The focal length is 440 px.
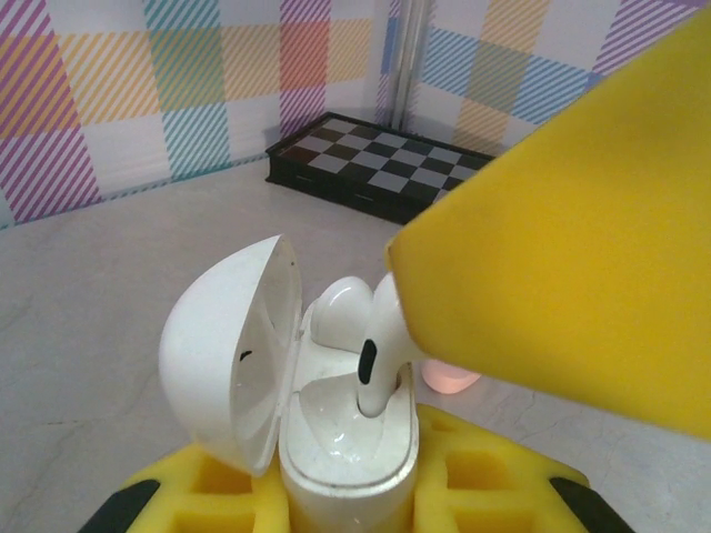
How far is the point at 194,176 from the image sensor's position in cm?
58.7

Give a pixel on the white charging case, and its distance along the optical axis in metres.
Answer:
(344, 444), 0.059 metres

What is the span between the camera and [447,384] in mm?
332

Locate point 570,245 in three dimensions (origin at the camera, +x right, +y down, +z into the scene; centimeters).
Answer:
(1.7, -0.2, 3.4)

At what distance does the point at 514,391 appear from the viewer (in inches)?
13.76

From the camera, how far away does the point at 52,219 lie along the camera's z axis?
0.457m

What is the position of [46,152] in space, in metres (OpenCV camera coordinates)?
(-0.316, -0.120, 0.449)

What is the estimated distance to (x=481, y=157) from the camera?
1.990 ft

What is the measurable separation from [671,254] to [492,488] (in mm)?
51

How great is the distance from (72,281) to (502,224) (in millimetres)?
439

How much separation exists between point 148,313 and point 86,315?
0.049 metres

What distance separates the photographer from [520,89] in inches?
25.45

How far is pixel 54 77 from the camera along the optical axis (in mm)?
424

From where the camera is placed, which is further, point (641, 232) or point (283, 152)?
point (283, 152)

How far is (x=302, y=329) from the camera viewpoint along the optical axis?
0.264ft

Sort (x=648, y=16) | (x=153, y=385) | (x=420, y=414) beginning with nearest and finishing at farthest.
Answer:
(x=420, y=414)
(x=153, y=385)
(x=648, y=16)

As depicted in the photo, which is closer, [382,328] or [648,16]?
[382,328]

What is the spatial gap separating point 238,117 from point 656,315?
0.621m
